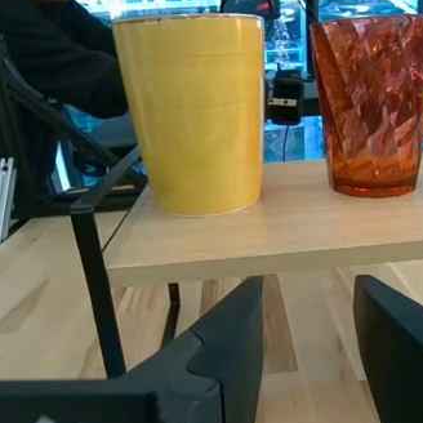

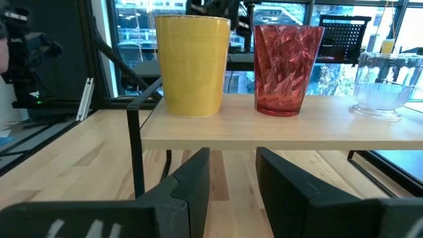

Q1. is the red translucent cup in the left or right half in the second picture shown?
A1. Right

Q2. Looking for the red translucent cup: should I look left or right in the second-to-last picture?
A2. Right

